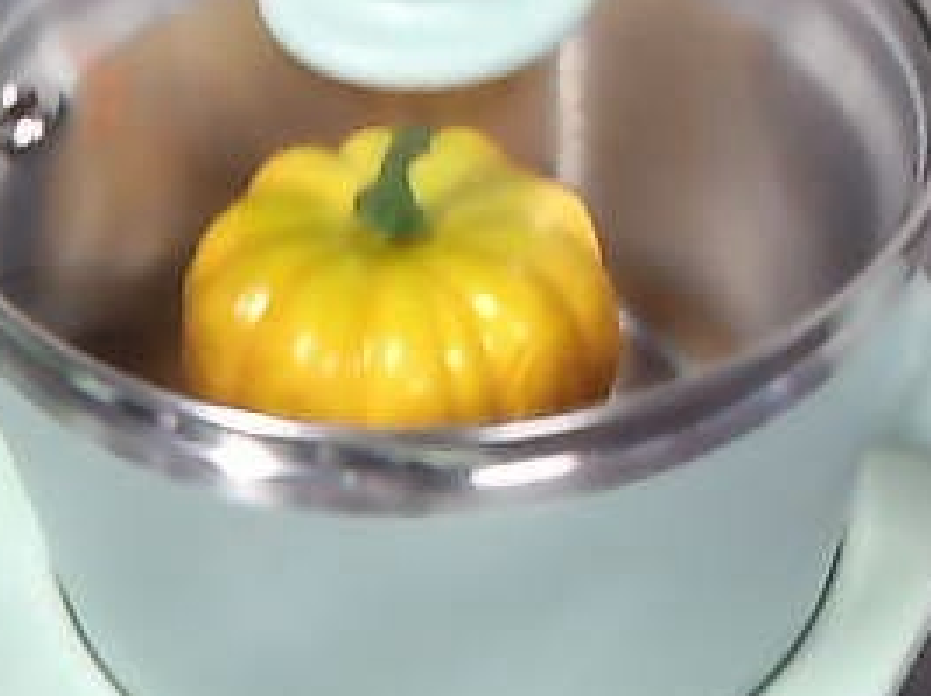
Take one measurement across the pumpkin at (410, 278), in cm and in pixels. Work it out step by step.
Actual span ≈ 7.8 cm
Edges: (183, 278), (610, 278)
Apparent span = 610 − 183 = 427 px
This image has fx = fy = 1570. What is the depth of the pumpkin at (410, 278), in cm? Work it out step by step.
Distance from the camera = focal length × actual span / apparent span = 1570 × 7.8 / 427 = 28.7 cm
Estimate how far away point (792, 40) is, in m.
0.266
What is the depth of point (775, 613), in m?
0.259
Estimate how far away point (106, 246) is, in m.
0.284
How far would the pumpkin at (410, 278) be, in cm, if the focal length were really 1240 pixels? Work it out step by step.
Distance from the camera = focal length × actual span / apparent span = 1240 × 7.8 / 427 = 22.7 cm
